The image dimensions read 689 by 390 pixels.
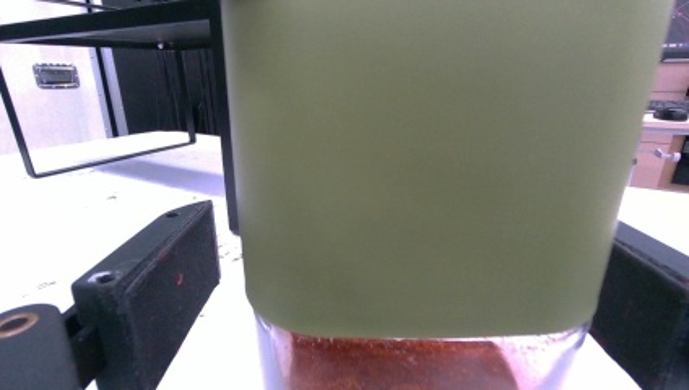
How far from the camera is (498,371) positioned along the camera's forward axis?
47 millimetres

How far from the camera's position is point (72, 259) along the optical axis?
0.708 ft

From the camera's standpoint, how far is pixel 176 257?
74 mm

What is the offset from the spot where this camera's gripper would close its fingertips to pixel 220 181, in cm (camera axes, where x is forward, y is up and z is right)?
(25.2, 2.3, -13.6)

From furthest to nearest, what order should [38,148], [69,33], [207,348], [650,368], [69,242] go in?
[38,148] → [69,33] → [69,242] → [207,348] → [650,368]

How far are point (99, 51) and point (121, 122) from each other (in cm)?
33.5

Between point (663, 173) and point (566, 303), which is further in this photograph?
point (663, 173)

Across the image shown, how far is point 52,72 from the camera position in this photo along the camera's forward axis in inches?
60.36

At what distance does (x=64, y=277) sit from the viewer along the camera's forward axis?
0.197 metres

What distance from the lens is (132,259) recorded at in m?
0.066

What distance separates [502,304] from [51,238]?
0.983ft

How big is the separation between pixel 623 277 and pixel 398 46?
69 mm

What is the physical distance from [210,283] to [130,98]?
2016 mm

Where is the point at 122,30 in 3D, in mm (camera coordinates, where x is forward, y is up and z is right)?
(261, 124, -165)

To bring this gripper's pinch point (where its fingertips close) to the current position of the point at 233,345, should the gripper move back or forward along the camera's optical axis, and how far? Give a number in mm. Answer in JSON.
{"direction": "forward", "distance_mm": 36}

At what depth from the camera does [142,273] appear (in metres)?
0.063

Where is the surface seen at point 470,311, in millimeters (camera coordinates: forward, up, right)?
(44, -15, 16)

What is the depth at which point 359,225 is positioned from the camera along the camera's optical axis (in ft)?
0.132

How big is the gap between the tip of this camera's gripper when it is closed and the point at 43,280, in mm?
198

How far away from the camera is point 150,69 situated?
5.744ft

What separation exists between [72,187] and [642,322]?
0.430m

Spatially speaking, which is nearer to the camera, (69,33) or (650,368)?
(650,368)

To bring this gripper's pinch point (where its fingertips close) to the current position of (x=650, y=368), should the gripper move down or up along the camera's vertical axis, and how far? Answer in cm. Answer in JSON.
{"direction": "down", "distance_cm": 2.3}

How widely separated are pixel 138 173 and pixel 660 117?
1.284m

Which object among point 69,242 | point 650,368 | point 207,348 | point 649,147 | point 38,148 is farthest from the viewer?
point 649,147

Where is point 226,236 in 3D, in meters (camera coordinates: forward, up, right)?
(0.246, -0.028, -0.081)

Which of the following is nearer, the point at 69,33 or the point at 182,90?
the point at 69,33
